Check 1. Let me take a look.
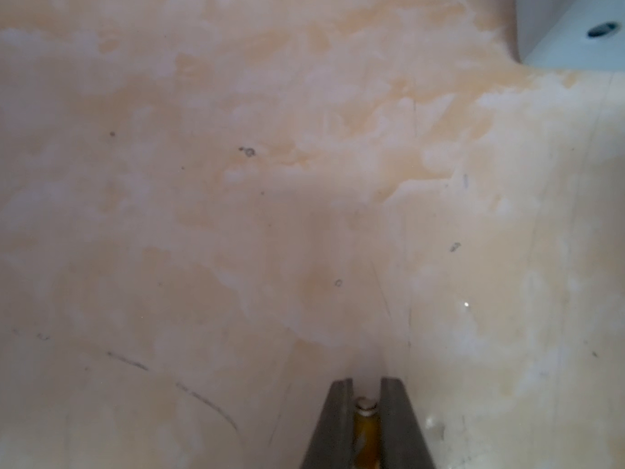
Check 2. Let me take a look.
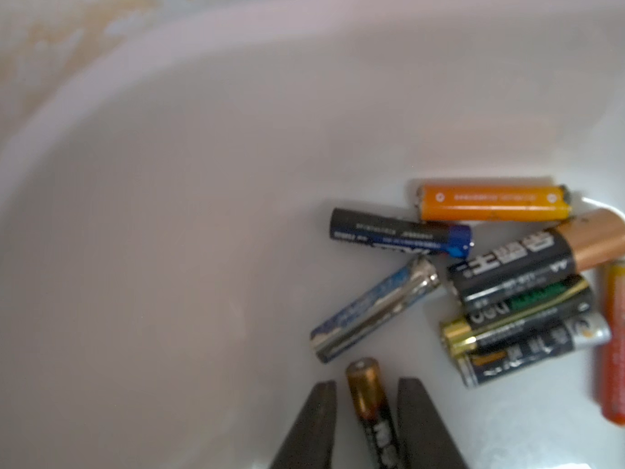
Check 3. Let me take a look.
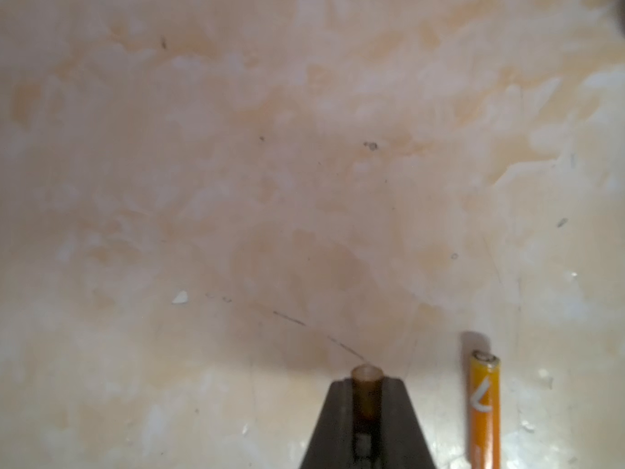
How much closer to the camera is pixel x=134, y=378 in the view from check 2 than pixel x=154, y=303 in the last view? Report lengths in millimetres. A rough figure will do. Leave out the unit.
25

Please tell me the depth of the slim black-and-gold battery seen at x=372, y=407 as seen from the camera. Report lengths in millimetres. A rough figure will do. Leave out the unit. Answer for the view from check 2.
92

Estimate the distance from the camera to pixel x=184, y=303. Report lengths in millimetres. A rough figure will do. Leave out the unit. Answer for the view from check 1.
110

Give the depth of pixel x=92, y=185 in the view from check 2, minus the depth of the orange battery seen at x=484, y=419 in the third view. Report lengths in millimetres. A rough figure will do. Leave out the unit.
26

